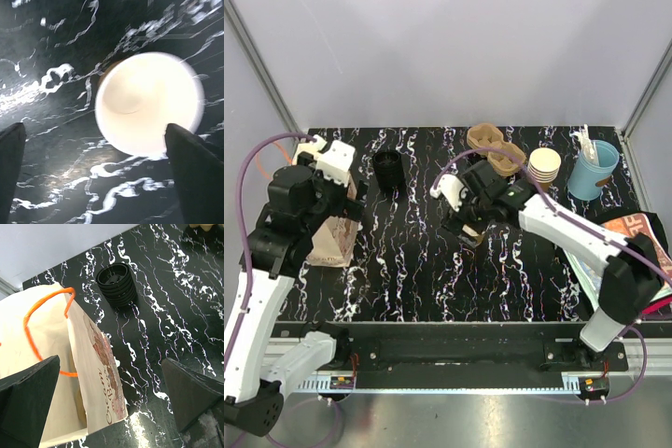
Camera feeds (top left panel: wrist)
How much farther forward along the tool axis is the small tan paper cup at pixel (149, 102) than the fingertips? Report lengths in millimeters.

106 mm or so.

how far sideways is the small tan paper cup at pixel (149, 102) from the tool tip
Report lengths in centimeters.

Best guess: 6.3 cm right.

